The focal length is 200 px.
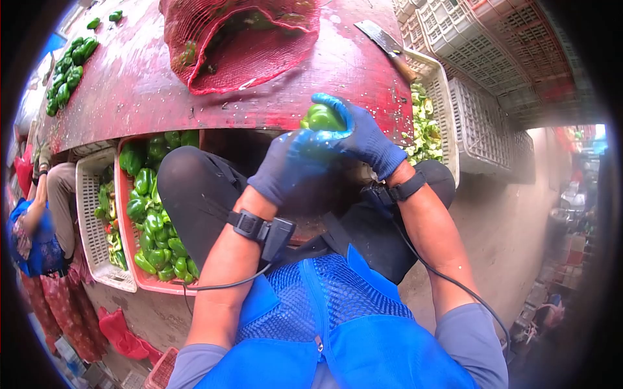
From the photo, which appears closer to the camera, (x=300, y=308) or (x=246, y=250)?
(x=300, y=308)

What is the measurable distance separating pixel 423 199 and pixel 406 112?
0.28m

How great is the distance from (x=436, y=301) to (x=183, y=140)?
680 millimetres

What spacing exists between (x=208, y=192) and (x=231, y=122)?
179 millimetres

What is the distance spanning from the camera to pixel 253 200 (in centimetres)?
29.1

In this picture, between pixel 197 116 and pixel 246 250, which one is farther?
pixel 197 116

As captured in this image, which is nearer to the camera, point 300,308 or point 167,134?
point 300,308

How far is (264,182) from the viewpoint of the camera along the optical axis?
0.953 feet

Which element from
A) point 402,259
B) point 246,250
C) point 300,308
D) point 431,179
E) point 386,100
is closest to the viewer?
point 300,308

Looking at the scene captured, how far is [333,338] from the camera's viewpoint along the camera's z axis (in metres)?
0.17

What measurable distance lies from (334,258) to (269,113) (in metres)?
0.32

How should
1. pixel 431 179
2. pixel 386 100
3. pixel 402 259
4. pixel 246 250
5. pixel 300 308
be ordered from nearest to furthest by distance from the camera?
1. pixel 300 308
2. pixel 246 250
3. pixel 431 179
4. pixel 402 259
5. pixel 386 100

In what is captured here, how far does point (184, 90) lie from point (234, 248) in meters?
0.40

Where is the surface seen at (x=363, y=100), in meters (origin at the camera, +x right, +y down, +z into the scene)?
(0.131, -0.232, 0.420)

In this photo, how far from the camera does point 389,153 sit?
0.29 metres

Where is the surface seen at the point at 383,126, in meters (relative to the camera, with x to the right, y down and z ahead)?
(0.179, -0.172, 0.431)

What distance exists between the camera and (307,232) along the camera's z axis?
76.4cm

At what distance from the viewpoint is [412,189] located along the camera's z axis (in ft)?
0.91

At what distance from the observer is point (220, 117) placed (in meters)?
0.39

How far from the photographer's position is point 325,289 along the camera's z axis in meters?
0.24

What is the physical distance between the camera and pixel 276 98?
0.40 m

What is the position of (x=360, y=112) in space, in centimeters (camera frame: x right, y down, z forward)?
(8.1, -13.5, 28.3)

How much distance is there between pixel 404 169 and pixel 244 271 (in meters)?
0.29
